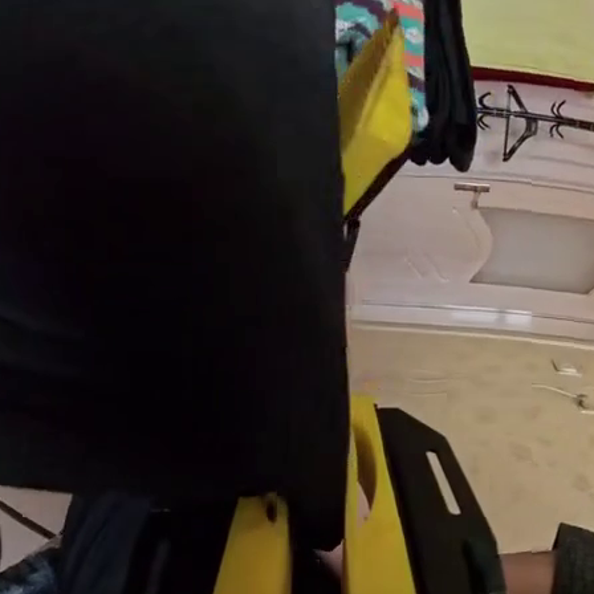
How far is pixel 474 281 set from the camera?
8.134 feet

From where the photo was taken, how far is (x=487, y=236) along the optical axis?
2353mm

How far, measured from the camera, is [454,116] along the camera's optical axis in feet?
2.549

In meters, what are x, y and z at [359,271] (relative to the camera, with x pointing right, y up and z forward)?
(0.446, 0.194, 2.686)

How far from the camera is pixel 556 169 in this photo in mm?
2092

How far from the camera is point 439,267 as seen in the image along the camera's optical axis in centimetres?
253.1

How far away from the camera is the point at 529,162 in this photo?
2149 mm

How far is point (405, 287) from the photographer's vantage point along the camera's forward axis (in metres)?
2.668

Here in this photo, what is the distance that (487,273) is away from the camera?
7.981 feet

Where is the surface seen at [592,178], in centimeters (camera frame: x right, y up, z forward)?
(190.7, 93.7, 201.1)

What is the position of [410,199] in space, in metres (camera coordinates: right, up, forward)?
(0.738, 0.679, 2.447)

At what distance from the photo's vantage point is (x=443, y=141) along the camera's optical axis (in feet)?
2.788
